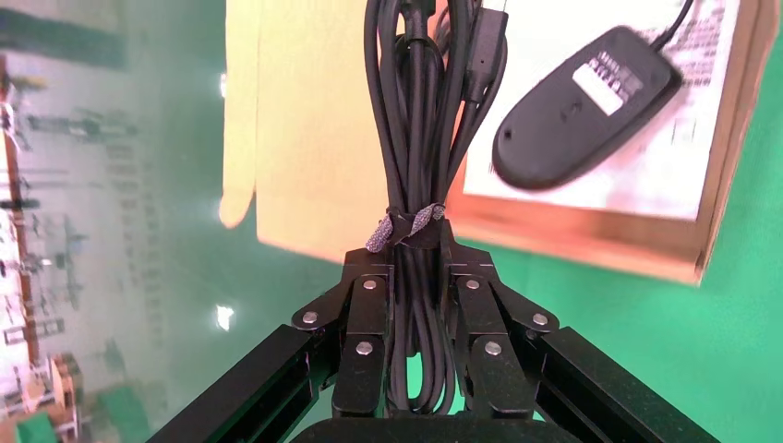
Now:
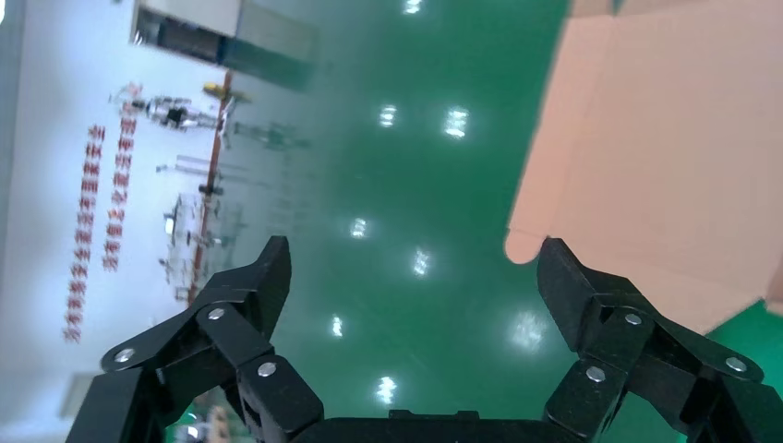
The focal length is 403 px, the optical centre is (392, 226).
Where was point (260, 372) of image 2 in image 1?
on the gripper
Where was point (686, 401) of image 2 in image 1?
on the gripper
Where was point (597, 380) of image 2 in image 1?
on the gripper
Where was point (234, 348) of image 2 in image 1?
on the gripper
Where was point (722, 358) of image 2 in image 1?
on the gripper
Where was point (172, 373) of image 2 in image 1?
on the gripper
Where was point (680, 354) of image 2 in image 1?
on the gripper
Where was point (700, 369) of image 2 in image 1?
on the gripper
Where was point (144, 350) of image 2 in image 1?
on the gripper
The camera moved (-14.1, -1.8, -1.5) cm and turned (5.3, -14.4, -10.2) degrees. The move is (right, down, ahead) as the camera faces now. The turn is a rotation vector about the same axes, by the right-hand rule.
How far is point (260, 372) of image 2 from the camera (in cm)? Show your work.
Match in image 1: it moves with the camera, so can't triangulate
Depth by eye ≈ 8.6 cm
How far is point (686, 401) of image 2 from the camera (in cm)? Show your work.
Match in image 1: it moves with the camera, so can't triangulate
Depth by eye ≈ 9.9 cm
